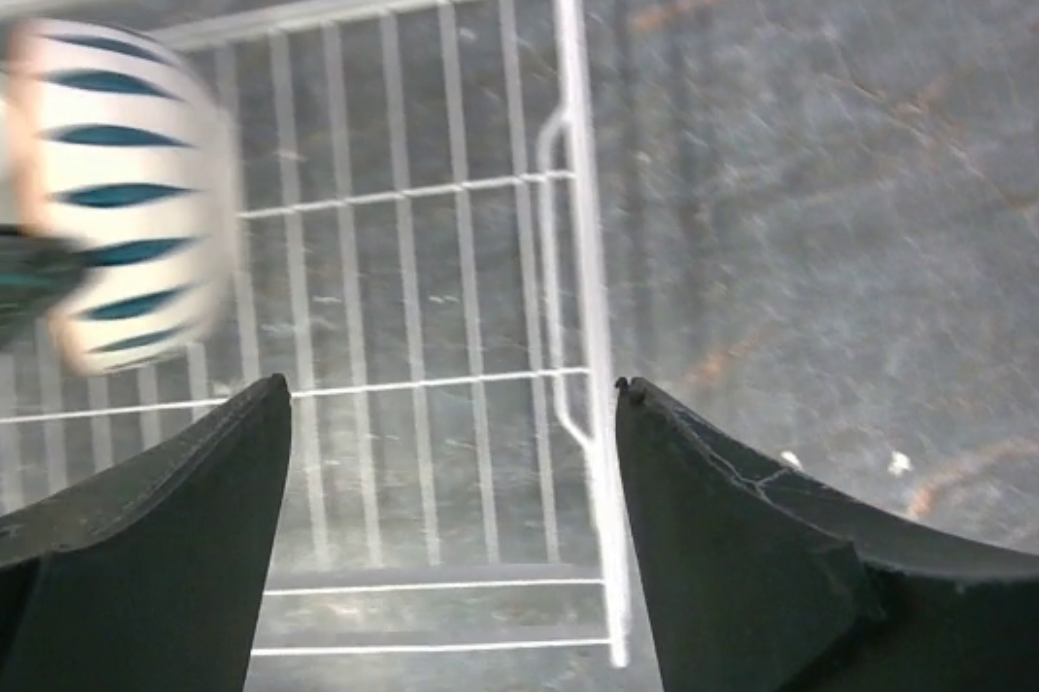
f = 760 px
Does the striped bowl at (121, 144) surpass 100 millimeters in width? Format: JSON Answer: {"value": false}
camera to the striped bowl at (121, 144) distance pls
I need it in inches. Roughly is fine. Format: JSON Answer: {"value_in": 8}
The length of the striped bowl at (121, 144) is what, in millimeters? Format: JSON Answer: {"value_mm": 97}
